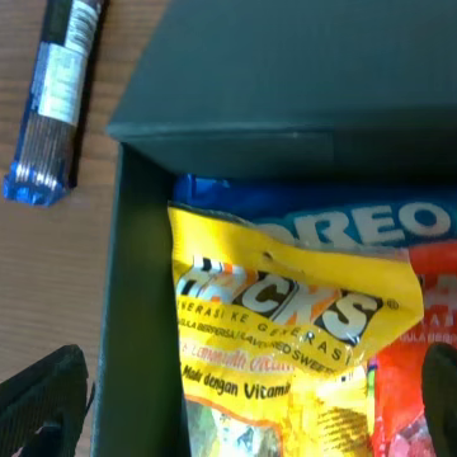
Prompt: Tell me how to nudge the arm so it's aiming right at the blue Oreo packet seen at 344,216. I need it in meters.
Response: Right by 0.036 m; up by 0.009 m

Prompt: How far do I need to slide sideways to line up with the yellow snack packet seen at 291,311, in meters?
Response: Right by 0.015 m

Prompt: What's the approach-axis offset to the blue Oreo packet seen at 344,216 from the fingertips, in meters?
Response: Around 0.074 m

